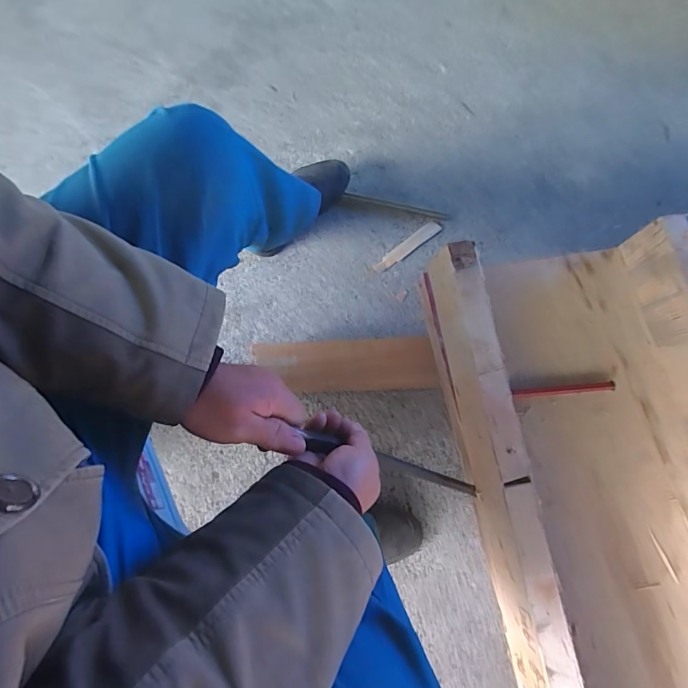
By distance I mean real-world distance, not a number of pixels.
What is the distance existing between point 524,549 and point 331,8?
1.374 m

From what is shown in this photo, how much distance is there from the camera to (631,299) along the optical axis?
0.740m

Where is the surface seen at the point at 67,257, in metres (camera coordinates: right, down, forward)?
(-0.191, -0.060, 0.292)

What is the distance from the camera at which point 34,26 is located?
3.520 feet

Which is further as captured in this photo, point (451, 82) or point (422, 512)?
point (451, 82)

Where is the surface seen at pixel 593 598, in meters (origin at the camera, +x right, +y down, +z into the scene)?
(0.353, 0.359, 0.619)

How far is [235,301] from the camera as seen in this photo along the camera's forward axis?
0.860 metres

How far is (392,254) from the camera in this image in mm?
911

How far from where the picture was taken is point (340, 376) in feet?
2.454

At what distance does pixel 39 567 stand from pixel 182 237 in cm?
30.7

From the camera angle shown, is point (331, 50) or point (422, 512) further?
point (331, 50)

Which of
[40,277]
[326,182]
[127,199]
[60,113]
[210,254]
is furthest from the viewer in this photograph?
[60,113]

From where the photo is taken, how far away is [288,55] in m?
1.117

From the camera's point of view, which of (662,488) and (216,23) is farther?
(216,23)

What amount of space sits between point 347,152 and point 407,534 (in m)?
0.818

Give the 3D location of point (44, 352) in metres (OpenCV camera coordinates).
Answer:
(-0.207, 0.006, 0.292)

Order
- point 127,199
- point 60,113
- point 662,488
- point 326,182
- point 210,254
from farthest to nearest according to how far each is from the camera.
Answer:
point 60,113 > point 326,182 > point 662,488 > point 210,254 > point 127,199

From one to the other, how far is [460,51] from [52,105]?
1.060 m

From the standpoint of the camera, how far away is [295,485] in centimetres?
35.4

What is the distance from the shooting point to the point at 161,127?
0.415m

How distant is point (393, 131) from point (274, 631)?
1.033 m

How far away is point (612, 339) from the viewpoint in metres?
0.719

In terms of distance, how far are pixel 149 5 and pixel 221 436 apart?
135.0cm
